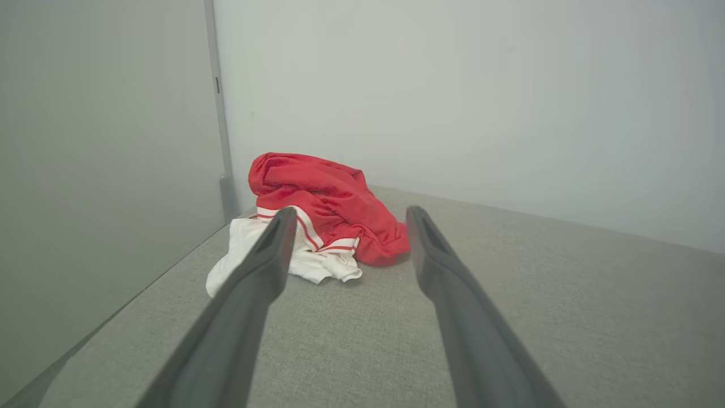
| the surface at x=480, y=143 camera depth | 64.0 centimetres |
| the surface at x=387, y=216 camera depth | 36.3 centimetres |
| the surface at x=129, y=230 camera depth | 60.2 centimetres |
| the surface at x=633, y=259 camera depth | 36.9 centimetres |
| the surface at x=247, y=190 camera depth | 90.4 centimetres |
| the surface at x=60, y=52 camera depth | 42.2 centimetres |
